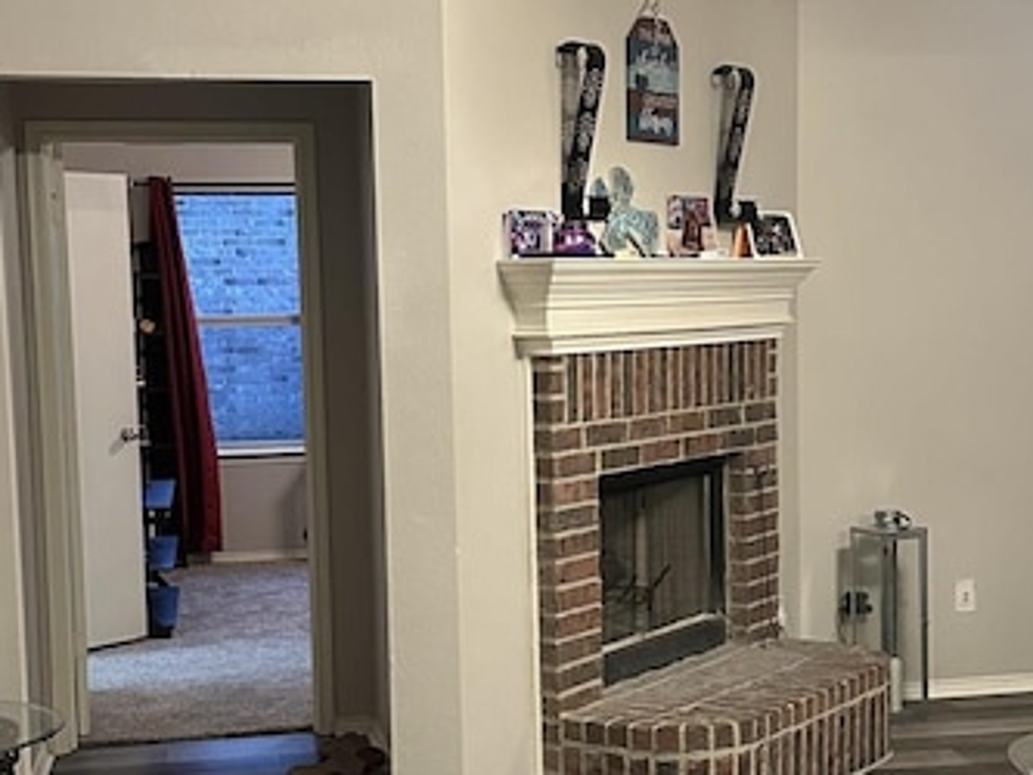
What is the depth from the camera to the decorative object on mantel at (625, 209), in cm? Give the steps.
Edge pixels: (619, 165), (619, 255)
True size across the view: about 24.1 cm
Apparent size = 255 - 165 = 90 px
Focal length: about 1740 px
Distance = focal length * true size / apparent size = 1740 * 24.1 / 90 = 465.9 cm
